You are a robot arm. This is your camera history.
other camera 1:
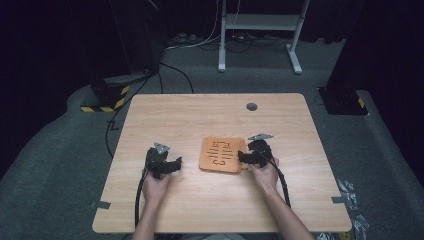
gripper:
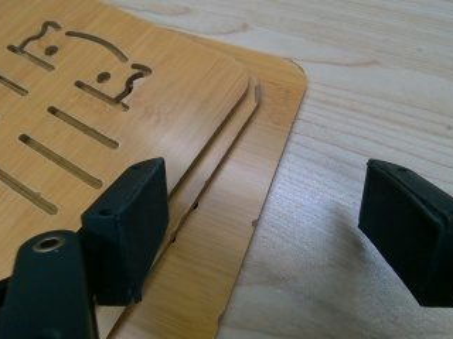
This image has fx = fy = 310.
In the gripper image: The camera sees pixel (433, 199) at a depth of 2.6 inches.
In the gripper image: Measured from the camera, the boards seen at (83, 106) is 5.1 inches away.
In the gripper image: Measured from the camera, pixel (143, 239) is 3.0 inches away.
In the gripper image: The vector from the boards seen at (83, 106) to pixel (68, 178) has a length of 1.3 inches.
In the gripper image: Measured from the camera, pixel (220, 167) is 4.7 inches away.
